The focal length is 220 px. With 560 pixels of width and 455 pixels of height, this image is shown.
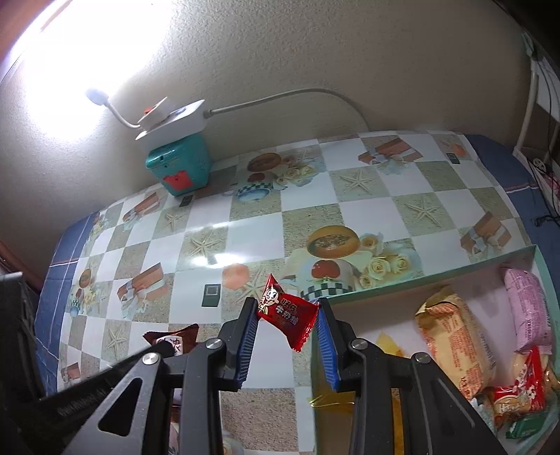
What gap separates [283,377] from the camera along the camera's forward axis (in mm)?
153

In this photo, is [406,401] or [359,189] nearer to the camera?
[406,401]

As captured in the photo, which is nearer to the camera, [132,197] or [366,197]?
[366,197]

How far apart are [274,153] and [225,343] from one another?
0.974 feet

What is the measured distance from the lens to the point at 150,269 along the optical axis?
24.3 cm

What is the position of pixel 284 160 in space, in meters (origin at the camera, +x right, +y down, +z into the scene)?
(0.000, -0.127, 0.299)

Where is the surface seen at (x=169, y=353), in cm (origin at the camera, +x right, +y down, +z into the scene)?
(-8.5, 7.9, 12.9)

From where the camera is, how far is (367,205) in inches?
8.94

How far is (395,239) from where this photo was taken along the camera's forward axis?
0.198 metres

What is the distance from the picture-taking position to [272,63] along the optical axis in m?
0.214

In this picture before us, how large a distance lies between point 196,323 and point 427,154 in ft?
1.239

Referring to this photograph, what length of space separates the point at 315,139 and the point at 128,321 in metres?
0.372

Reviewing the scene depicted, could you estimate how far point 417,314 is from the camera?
0.421 feet

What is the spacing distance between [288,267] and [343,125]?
0.823 ft

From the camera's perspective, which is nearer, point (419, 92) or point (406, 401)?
point (406, 401)

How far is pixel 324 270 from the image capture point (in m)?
0.198

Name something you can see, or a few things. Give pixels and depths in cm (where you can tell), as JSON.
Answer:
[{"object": "tan biscuit pack", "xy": [455, 340], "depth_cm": 10.2}, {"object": "pink packet", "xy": [529, 308]}, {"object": "shallow mint-green cardboard box", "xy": [413, 280], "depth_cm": 14.4}]

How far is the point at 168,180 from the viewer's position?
0.279m
